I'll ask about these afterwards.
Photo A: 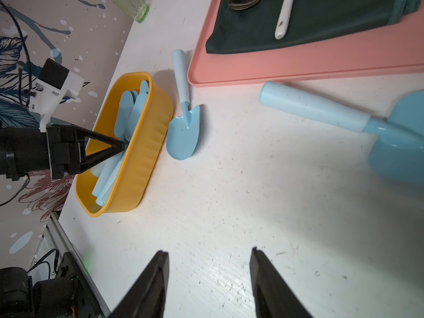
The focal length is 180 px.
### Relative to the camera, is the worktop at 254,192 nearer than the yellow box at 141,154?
yes

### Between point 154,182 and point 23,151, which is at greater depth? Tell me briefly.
It would be point 154,182.

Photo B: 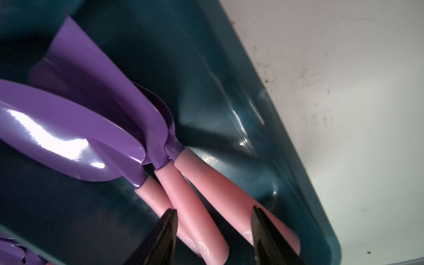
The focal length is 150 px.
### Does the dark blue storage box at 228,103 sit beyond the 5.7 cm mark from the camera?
yes

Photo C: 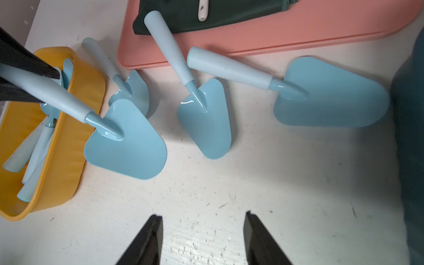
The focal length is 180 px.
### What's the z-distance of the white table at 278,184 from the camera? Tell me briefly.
It's roughly 20.0 cm from the lens.

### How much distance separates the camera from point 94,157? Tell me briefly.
Roughly 18.7 cm.

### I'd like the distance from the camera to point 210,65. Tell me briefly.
Depth: 21.4 cm.

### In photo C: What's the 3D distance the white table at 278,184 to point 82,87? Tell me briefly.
Roughly 29.4 cm in a straight line.

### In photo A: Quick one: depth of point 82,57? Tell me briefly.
Looks like 55.8 cm.

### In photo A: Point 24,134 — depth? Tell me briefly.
The depth is 22.7 cm.

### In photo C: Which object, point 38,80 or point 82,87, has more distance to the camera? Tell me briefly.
Point 82,87 is the farther one.

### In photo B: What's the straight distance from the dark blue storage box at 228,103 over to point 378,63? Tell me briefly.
Around 11.0 cm.

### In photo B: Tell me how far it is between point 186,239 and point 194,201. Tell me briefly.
3.6 cm

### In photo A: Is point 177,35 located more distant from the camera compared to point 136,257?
yes

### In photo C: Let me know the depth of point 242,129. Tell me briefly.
Somewhere near 22.1 cm.

